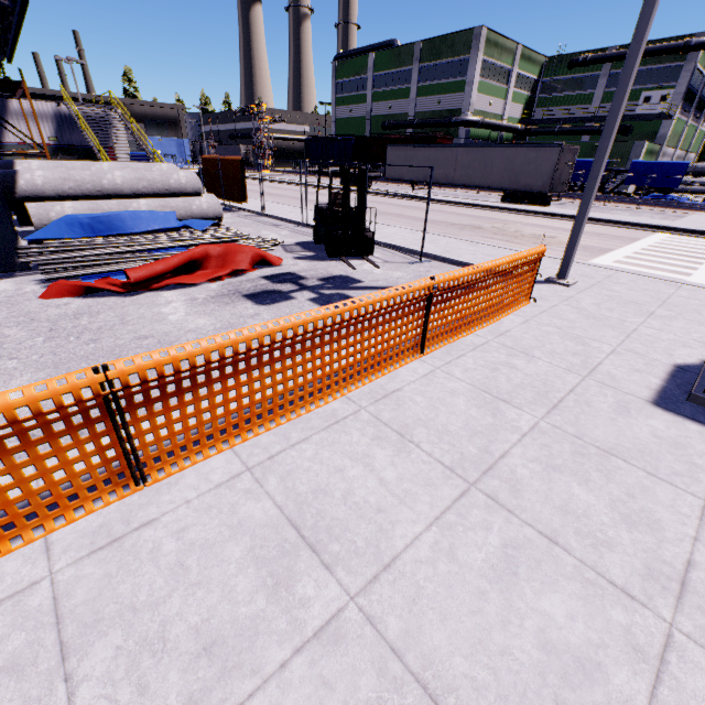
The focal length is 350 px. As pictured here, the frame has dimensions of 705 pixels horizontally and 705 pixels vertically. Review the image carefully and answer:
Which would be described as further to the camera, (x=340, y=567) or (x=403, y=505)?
(x=403, y=505)

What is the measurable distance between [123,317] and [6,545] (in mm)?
4190

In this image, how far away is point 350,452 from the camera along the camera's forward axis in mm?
3021

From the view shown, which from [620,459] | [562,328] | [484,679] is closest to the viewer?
[484,679]

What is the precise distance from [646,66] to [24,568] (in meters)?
61.5

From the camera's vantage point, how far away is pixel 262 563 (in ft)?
7.11

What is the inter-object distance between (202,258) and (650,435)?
8.04 meters

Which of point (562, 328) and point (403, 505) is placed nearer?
point (403, 505)

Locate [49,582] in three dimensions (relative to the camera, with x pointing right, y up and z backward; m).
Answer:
(-1.75, -1.32, -2.03)

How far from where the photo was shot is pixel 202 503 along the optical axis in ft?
8.28

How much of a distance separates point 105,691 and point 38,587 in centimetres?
78

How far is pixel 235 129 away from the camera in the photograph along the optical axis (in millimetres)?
78438

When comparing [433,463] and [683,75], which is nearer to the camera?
[433,463]

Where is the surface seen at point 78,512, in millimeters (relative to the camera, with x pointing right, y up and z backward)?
(-1885, -1104, -2428)

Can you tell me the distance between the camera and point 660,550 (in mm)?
2334

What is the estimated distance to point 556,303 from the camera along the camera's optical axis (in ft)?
21.4

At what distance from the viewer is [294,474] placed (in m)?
2.79

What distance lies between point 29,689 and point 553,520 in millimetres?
3072

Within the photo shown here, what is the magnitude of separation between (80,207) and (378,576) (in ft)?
43.0

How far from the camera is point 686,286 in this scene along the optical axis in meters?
7.77

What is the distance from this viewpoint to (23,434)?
2.03 metres

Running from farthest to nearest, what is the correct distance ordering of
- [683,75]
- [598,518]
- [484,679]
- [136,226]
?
1. [683,75]
2. [136,226]
3. [598,518]
4. [484,679]

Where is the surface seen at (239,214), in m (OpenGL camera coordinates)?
(-5.17, 6.32, -16.12)
